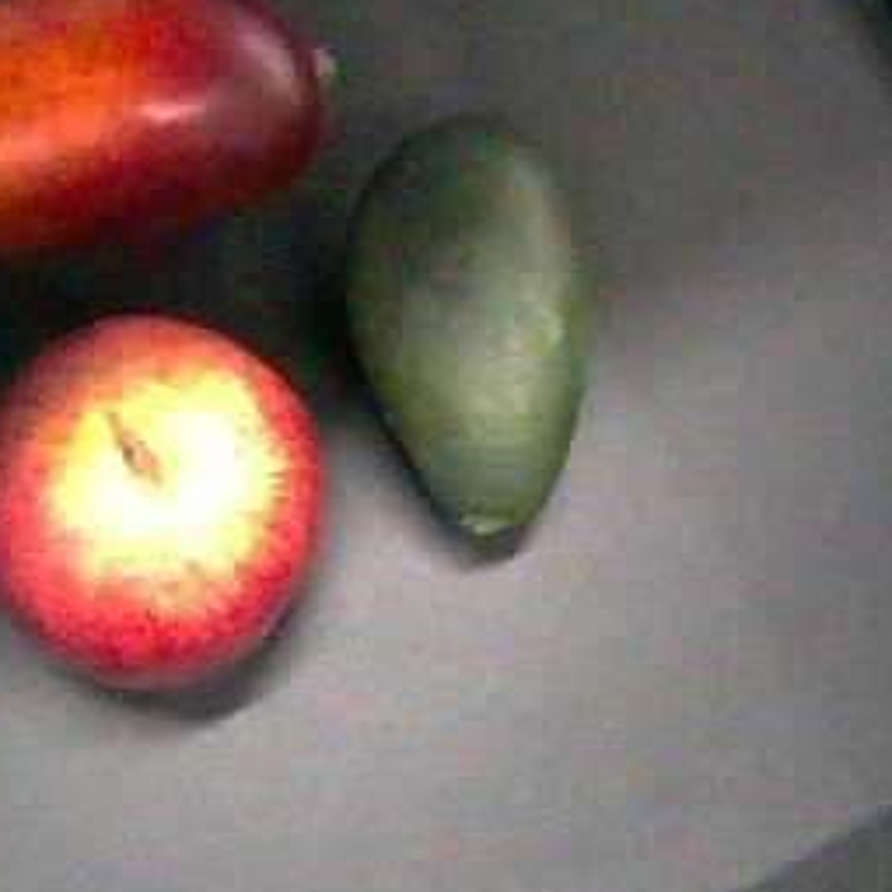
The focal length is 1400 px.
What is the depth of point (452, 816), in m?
0.33
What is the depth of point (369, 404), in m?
0.35
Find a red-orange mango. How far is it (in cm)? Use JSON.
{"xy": [68, 99], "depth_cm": 32.0}
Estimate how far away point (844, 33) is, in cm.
40.1
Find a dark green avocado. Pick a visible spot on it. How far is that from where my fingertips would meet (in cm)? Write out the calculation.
Where the fingertips would meet: pixel (456, 742), depth ~ 10.0 cm
Dark green avocado: pixel (473, 313), depth ~ 32.5 cm
Forward = object depth - fingertip depth = 32.5 - 10.0 = 22.5 cm
Right of the fingertips ~ 2.2 cm
Down from the fingertips ~ -5.0 cm
Distance = sqrt(forward**2 + right**2 + down**2) = sqrt(22.5**2 + 2.2**2 + (-5.0)**2) = 23.2 cm
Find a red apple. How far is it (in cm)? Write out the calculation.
Position in the image: (141, 498)
Edges: (39, 640), (256, 361)
Span in pixels = sqrt((256 - 39)**2 + (640 - 361)**2) = 353 px
Real span ~ 7.2 cm
Distance = focal length * real span / span in pixels = 1400 * 7.2 / 353 = 28.6 cm
